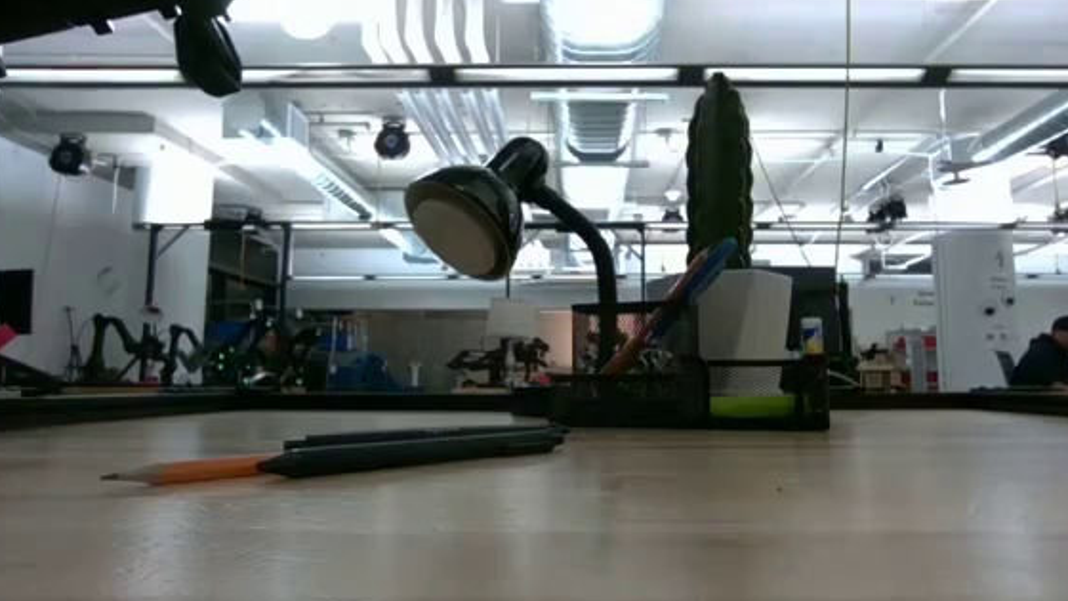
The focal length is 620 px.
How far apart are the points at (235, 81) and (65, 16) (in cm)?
10.5
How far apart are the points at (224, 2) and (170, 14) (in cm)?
3.5
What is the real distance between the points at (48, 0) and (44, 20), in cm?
1.5
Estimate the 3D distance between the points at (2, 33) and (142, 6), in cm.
8.1
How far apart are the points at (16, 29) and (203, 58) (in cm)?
10.3
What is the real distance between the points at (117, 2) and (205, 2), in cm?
5.1
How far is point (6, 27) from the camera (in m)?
0.393
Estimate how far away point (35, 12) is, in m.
0.392
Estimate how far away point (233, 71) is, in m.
0.478
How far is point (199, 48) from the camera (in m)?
0.460
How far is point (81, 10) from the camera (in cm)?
40.2
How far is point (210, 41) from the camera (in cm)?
47.7
